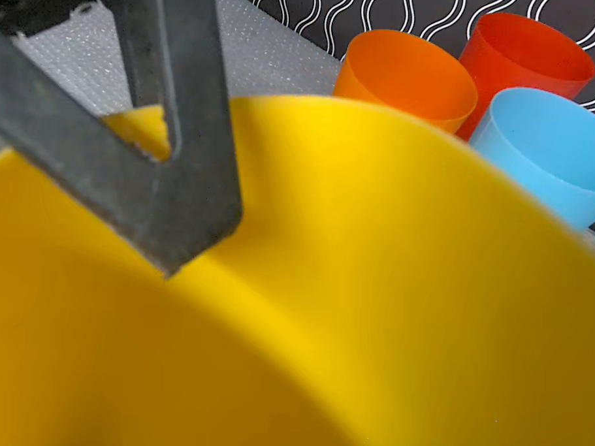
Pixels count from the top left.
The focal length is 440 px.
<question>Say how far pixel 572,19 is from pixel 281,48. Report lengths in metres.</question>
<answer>Around 0.305 m</answer>
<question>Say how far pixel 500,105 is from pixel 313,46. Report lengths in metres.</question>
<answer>Around 0.335 m</answer>
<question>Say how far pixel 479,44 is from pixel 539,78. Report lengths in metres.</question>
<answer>Around 0.044 m</answer>
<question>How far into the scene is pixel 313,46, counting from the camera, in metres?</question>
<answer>Around 0.566 m</answer>
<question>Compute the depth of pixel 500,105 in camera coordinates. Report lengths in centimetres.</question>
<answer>Around 28.5 cm</answer>
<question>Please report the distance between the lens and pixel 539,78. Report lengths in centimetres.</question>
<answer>Around 30.2 cm</answer>
